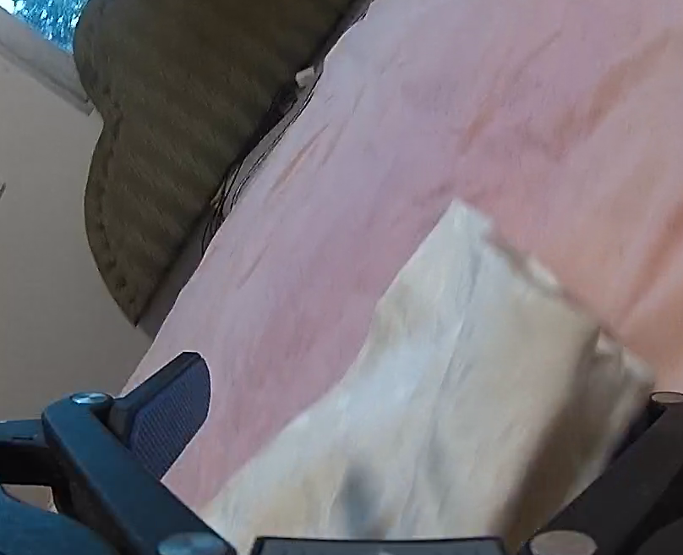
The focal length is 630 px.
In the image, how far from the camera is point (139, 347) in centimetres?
168.4

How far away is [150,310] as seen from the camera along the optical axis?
1.66 m

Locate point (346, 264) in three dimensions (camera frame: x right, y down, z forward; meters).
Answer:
(0.003, -0.008, 0.367)

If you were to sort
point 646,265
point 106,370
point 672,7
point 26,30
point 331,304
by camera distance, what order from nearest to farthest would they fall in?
point 646,265
point 672,7
point 331,304
point 26,30
point 106,370

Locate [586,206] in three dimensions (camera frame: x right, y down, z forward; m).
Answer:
(0.080, -0.022, 0.196)

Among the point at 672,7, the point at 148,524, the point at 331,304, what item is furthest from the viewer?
the point at 331,304

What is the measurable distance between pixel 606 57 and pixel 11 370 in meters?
1.79

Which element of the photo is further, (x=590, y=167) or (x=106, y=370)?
(x=106, y=370)

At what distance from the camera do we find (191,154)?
153.8cm

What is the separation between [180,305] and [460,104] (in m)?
0.58

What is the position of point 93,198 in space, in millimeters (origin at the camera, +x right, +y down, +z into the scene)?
(-640, -192, 1530)

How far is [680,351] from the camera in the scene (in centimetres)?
13.2

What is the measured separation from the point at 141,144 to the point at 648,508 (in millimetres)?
1584

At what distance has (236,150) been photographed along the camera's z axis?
1558 mm

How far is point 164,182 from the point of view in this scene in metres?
1.54

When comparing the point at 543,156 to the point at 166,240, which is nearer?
the point at 543,156

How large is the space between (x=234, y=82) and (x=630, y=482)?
155.9 centimetres

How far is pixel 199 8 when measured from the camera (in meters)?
1.44

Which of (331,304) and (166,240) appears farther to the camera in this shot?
(166,240)

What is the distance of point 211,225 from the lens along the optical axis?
1.53 metres

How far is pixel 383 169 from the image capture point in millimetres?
407

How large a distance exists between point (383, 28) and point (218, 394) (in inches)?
18.76
